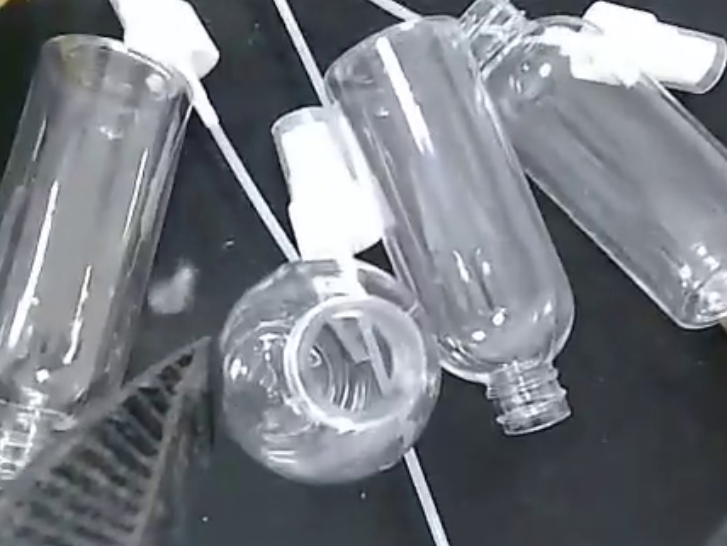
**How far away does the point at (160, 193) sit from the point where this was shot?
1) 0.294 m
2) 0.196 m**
2

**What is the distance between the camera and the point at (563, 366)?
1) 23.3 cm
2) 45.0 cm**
1

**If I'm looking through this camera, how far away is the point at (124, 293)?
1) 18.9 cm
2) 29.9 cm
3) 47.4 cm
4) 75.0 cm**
1

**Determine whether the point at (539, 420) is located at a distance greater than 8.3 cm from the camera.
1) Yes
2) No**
1

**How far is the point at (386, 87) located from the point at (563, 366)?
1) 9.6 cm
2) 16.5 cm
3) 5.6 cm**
1

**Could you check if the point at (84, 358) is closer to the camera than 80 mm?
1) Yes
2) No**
2

